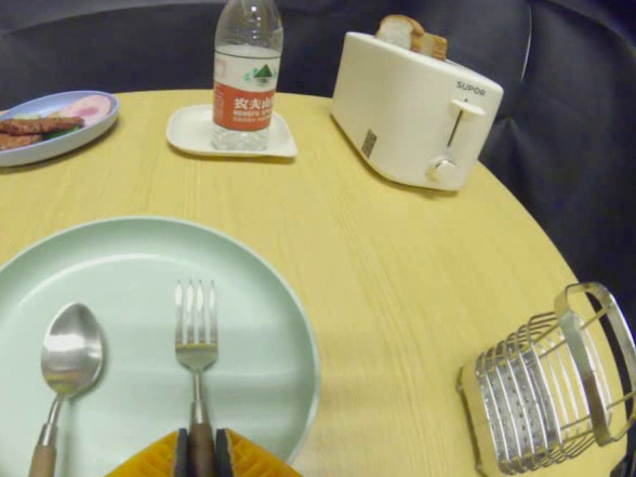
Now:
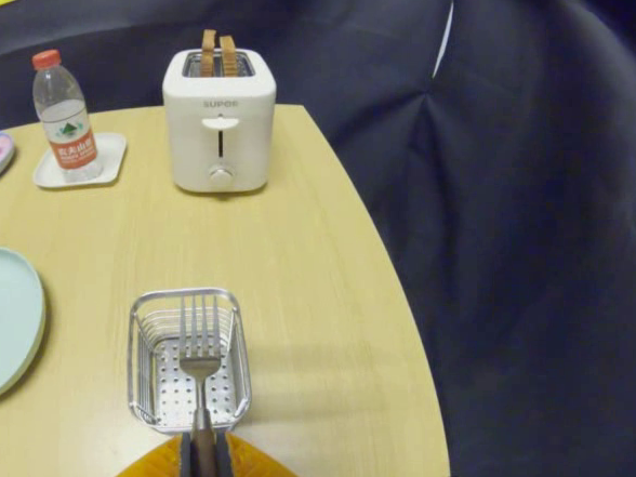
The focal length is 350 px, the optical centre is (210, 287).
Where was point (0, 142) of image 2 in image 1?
[94, 101]
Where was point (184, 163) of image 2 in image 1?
[403, 148]
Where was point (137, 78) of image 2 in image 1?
hidden
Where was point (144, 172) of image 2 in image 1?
[324, 153]
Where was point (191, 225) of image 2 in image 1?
[417, 221]
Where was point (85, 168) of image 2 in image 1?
[258, 134]
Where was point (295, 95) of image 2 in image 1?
hidden
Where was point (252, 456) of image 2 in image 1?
on the gripper
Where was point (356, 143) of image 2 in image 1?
hidden
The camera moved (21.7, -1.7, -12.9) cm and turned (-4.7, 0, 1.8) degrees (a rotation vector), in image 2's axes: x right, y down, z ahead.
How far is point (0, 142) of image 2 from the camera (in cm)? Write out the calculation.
Same point in image 1: (94, 101)
Lens distortion: too large to triangulate
Estimated depth ≈ 51.5 cm
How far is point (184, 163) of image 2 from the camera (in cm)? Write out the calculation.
Same point in image 1: (403, 148)
Lens distortion: too large to triangulate
Estimated depth ≈ 39.1 cm
